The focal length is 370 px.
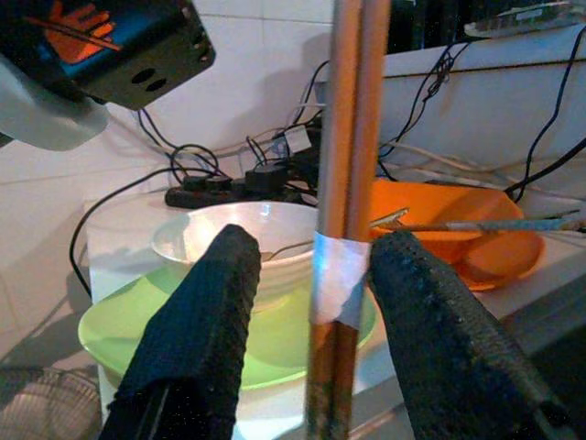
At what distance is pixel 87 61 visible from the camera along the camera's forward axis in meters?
0.073

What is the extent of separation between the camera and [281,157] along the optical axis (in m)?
0.822

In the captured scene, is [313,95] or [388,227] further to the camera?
[313,95]

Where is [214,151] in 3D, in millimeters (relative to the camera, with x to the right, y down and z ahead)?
(-161, -132, 756)

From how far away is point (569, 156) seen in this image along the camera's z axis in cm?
37.2

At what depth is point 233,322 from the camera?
7.2 centimetres

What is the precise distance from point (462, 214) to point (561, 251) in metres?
0.102

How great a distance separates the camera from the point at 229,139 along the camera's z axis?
2.505ft

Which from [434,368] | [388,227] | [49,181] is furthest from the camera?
[49,181]

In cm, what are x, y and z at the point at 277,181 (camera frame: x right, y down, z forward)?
(-2.2, -5.1, 55.0)

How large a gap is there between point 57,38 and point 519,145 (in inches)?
20.50

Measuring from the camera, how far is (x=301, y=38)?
780 mm

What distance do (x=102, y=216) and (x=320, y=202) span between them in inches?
22.62

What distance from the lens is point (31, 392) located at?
2.124 ft

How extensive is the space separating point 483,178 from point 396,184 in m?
0.152

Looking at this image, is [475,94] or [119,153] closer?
[475,94]

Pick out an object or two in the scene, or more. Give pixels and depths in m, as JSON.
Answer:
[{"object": "green plate", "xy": [129, 330], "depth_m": 0.278}, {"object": "orange dish", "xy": [449, 202], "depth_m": 0.425}, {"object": "white bowl", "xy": [286, 227], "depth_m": 0.352}]

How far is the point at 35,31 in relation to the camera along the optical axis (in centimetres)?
6.9
